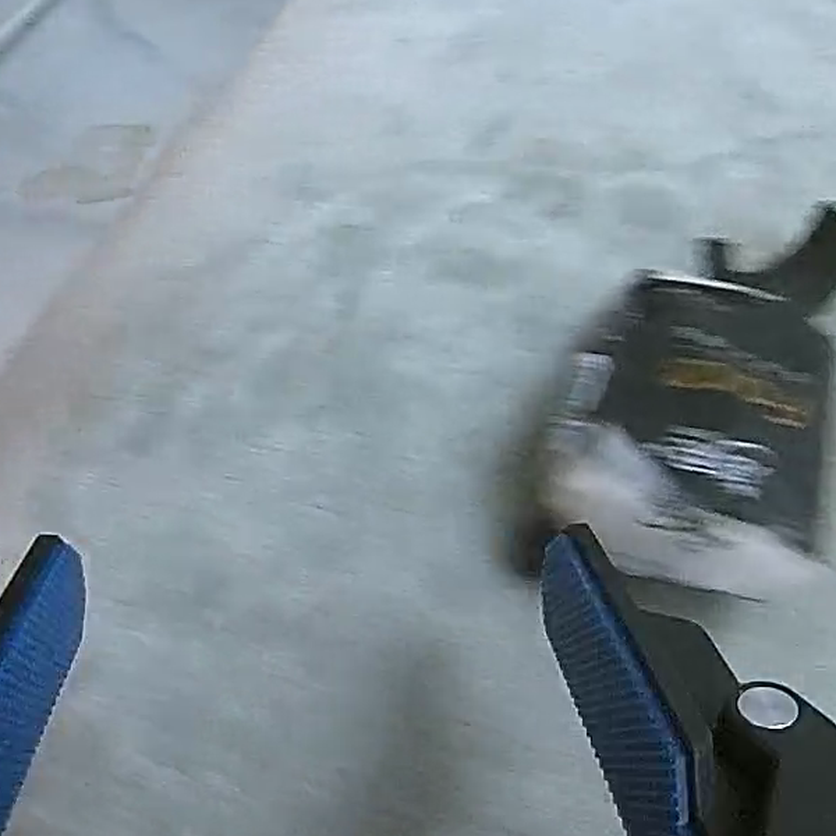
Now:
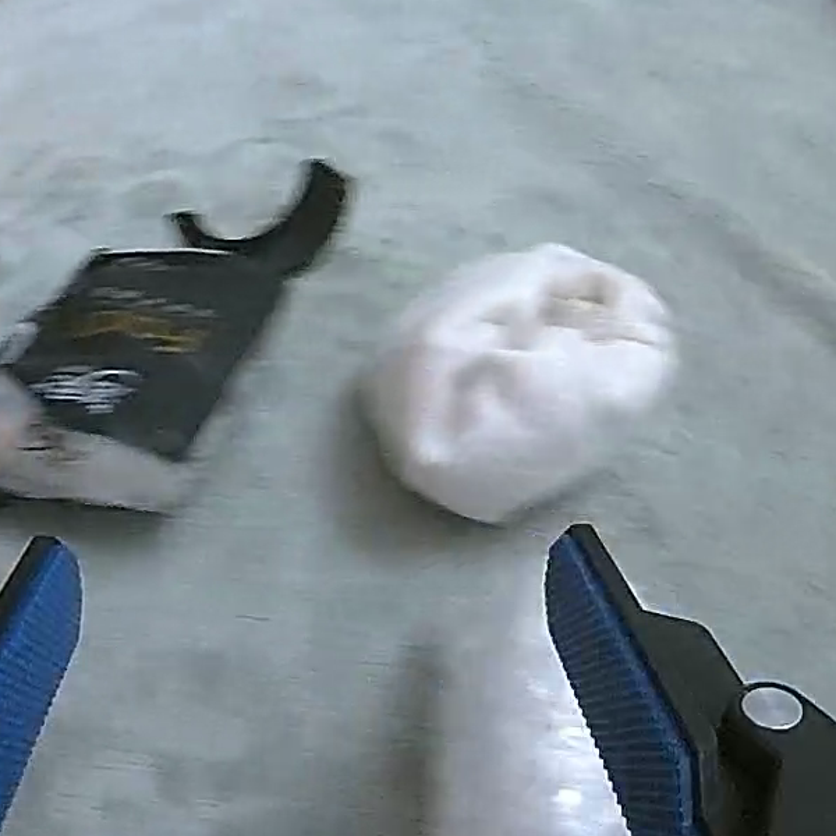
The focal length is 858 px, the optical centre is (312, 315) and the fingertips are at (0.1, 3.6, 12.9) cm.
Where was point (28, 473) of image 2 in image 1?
[641, 550]
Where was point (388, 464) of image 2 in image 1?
out of view
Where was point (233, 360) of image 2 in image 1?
[820, 434]
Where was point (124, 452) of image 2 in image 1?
[773, 544]
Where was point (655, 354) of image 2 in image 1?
out of view
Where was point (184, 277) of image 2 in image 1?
[750, 325]
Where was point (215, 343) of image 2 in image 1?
[817, 418]
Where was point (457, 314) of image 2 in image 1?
out of view
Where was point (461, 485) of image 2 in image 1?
out of view
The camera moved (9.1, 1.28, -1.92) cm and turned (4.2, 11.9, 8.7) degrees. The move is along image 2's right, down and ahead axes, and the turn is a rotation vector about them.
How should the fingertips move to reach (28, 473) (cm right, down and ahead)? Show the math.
Match in image 1: (641, 550)
Lens distortion: too large to triangulate
Depth by eye ≈ 16.2 cm
Right of the camera ≈ -5.6 cm
Down from the camera ≈ 3.1 cm
From the fingertips = (right, down, depth) − fingertips = (-5.6, 3.1, 16.2) − (0.1, 3.6, 12.9) = (-5.7, -0.5, 3.3) cm
Between the fingers? no
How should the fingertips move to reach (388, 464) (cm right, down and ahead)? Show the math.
Match in image 1: out of view, so can't triangulate
Depth by eye ≈ 19.3 cm
Right of the camera = (x − centre x) × depth / focal length = (388 − 312) × 19.3 / 858 = 1.7 cm
Down from the camera = (y − centre y) × depth / focal length = (464 − 315) × 19.3 / 858 = 3.4 cm
From the fingertips = (right, down, depth) − fingertips = (1.7, 3.4, 19.3) − (0.1, 3.6, 12.9) = (1.6, -0.2, 6.4) cm
Between the fingers? no
